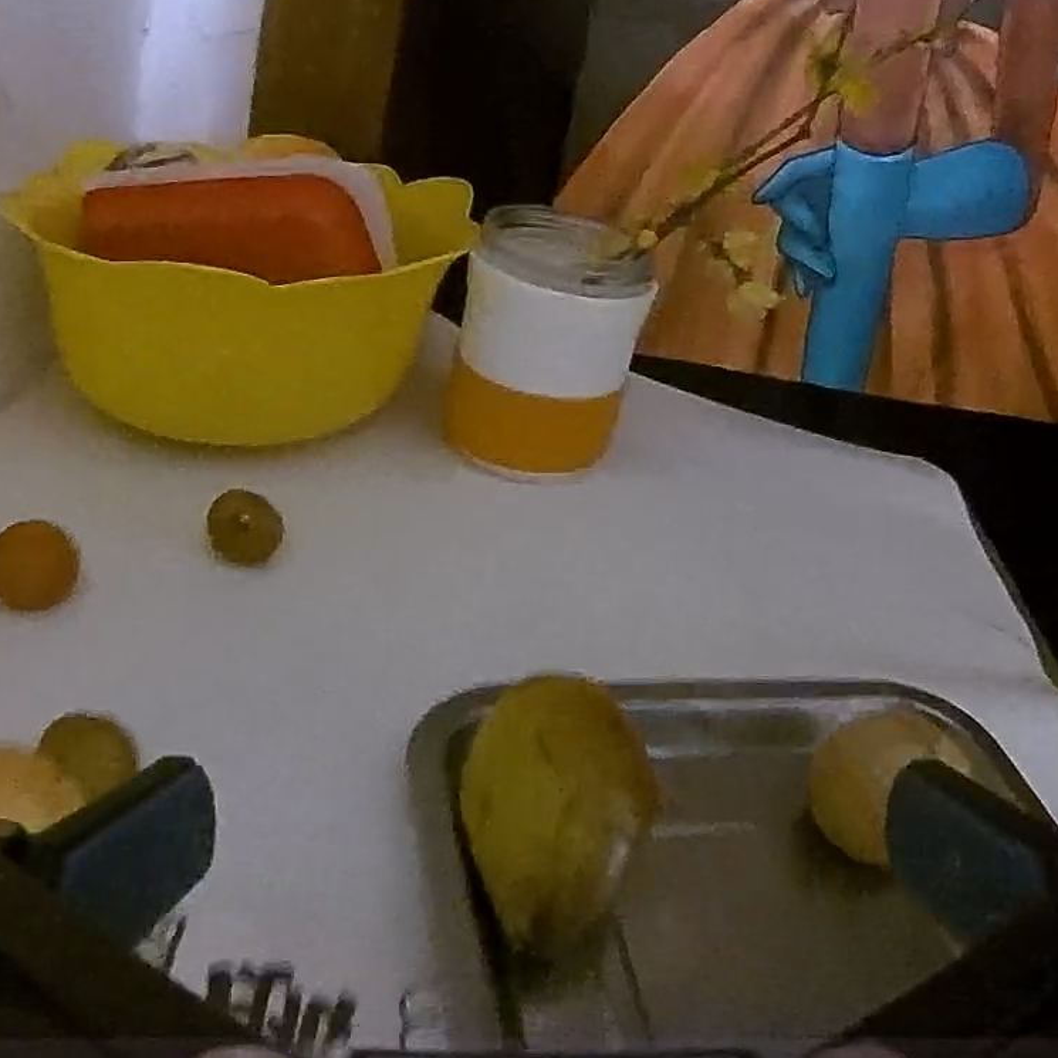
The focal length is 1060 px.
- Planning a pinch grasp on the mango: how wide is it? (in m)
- 0.053 meters
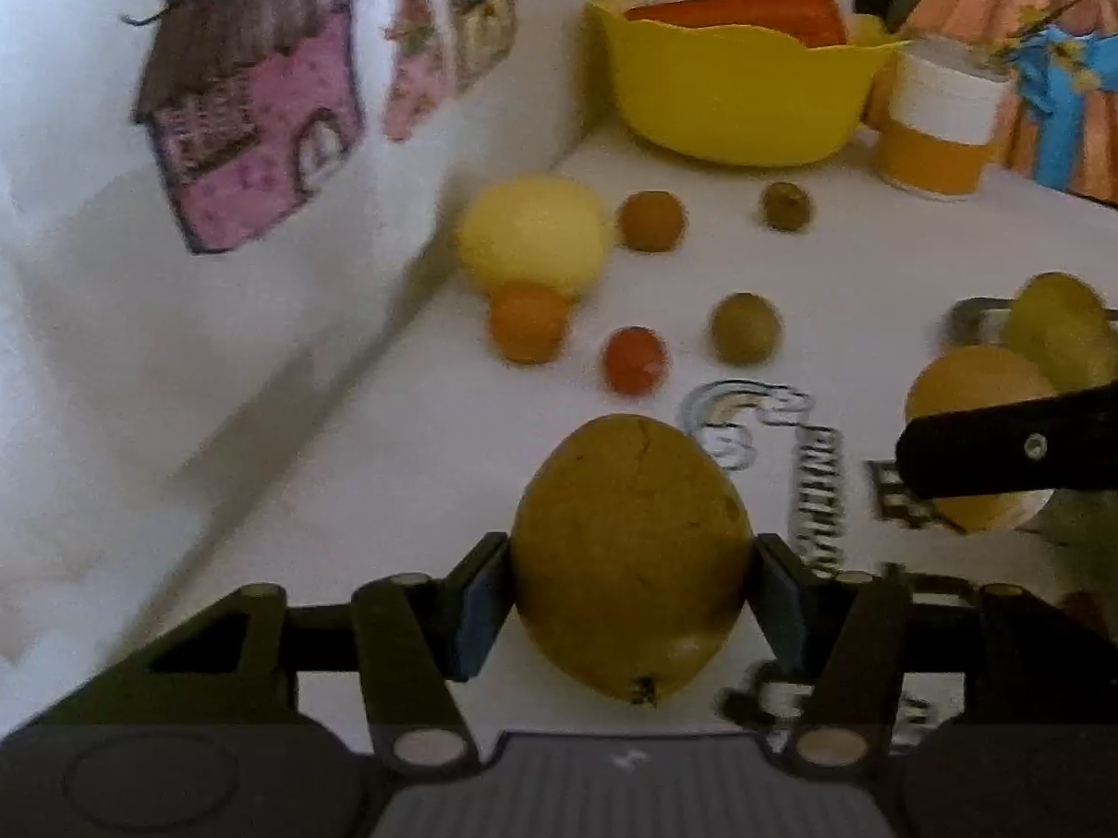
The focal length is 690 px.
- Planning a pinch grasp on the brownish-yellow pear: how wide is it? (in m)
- 0.053 meters
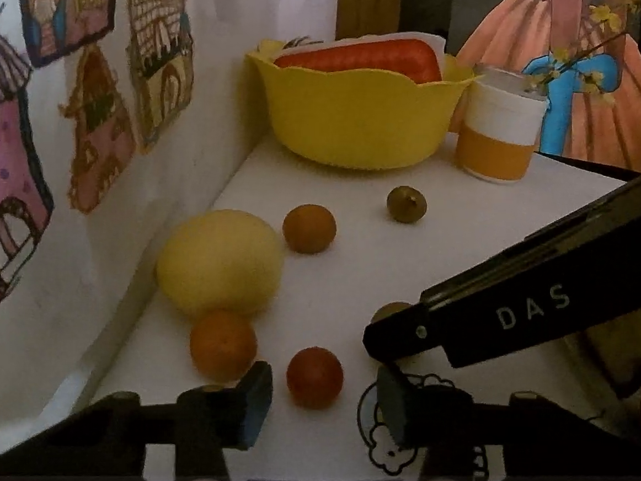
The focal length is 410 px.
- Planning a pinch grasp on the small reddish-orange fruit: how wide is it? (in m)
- 0.024 meters
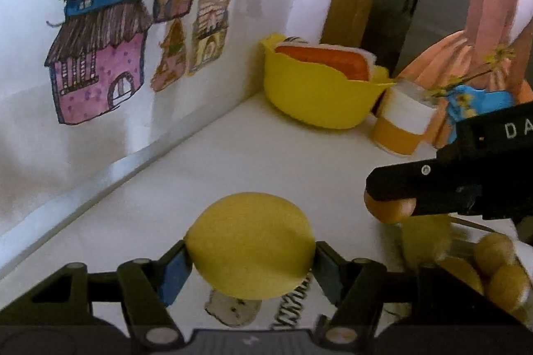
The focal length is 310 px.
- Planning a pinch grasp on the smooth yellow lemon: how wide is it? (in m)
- 0.055 meters
